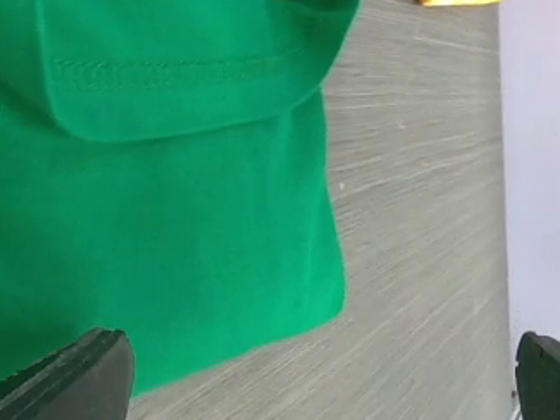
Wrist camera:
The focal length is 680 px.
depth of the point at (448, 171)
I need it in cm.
Maybe 51.6 cm.
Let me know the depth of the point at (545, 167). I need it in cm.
Roughly 68.1 cm from the viewpoint.
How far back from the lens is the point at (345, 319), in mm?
Its depth is about 358 mm.
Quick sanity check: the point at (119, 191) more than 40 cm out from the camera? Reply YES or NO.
NO
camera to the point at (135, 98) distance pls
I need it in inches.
The point at (135, 98) sits about 7.0 in away.
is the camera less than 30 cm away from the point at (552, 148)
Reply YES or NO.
NO
